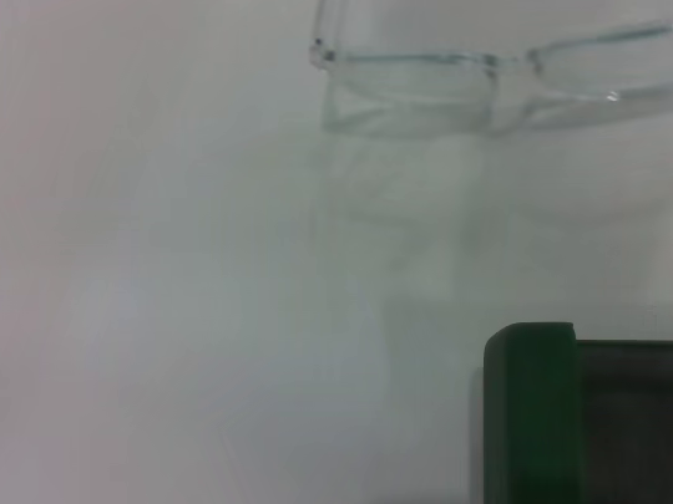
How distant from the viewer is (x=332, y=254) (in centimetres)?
31.1

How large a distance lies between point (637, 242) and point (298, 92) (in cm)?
15.5

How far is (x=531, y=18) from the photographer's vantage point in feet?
0.978

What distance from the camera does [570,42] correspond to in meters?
0.290

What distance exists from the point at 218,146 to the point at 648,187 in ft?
0.599

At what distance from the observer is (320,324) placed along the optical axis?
12.01 inches

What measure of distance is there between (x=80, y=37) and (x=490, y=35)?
0.697 feet

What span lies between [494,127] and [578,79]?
0.115 feet

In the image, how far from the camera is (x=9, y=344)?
14.38 inches

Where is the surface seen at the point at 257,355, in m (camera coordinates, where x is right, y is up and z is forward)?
(-0.033, -0.043, 0.313)

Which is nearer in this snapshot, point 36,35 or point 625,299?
point 625,299

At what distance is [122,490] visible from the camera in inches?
12.76

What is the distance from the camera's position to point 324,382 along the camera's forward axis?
29.9cm

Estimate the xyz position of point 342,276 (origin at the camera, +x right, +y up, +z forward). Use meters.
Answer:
(0.002, -0.010, 0.306)

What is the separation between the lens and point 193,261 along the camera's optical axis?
337 mm

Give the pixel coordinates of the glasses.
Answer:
(509, 65)

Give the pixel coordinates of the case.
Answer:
(529, 439)

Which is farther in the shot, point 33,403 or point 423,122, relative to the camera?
point 33,403

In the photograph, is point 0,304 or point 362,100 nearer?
point 362,100
